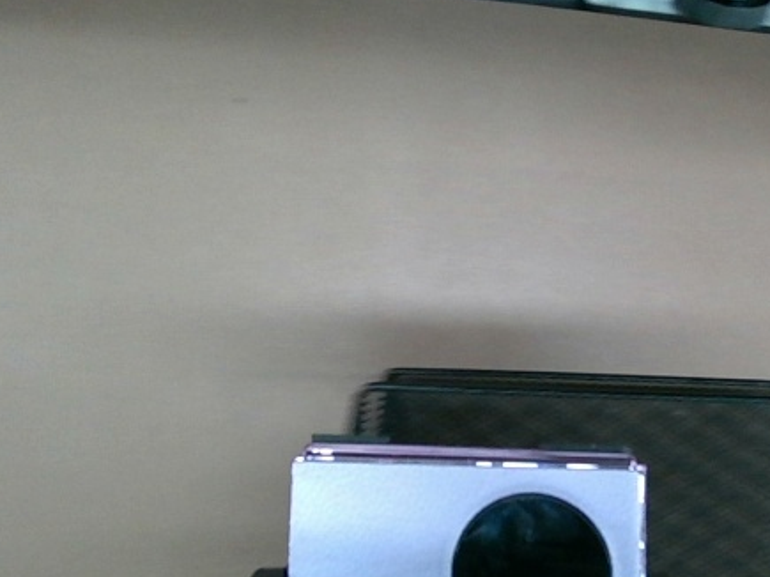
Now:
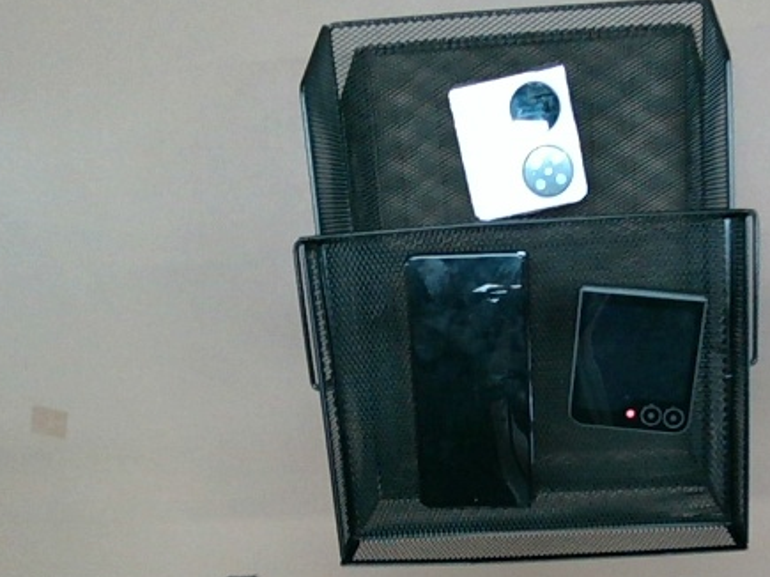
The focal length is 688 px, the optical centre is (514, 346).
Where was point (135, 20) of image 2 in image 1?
[22, 284]
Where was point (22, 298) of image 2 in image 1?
out of view
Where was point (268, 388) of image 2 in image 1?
out of view
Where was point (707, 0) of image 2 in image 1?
out of view
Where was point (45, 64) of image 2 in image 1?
out of view
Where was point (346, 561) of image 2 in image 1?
out of view
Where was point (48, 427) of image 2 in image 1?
out of view
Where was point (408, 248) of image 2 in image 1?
out of view
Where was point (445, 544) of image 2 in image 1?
out of view
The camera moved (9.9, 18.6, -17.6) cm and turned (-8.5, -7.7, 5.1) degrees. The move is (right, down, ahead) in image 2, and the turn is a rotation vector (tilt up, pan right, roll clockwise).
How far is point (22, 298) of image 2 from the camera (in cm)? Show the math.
In image 1: out of view, so can't triangulate
Depth ~ 54.8 cm
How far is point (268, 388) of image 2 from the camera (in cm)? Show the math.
In image 1: out of view, so can't triangulate
Depth ~ 55.7 cm
